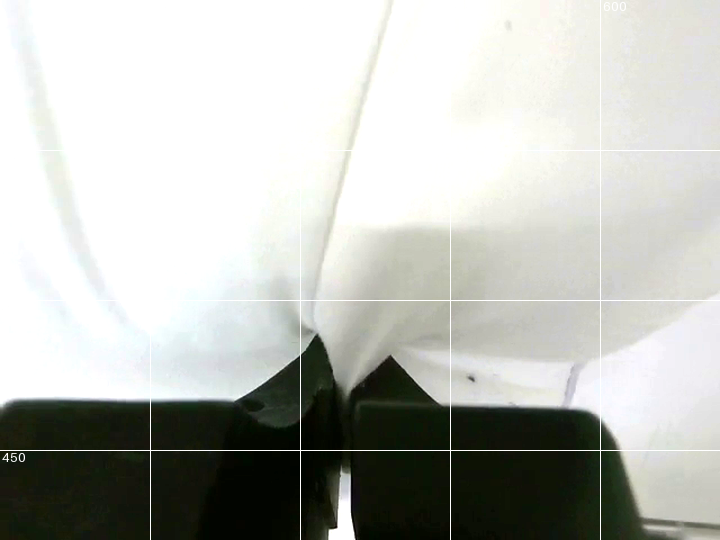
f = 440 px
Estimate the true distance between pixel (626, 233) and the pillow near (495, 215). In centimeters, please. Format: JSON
{"result_cm": 4.7}
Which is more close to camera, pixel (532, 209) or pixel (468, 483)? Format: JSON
{"result": "pixel (468, 483)"}
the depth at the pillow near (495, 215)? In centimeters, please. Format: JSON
{"result_cm": 14.9}
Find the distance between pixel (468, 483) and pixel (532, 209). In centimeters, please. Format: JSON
{"result_cm": 13.3}
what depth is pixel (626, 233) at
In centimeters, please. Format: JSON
{"result_cm": 15.1}
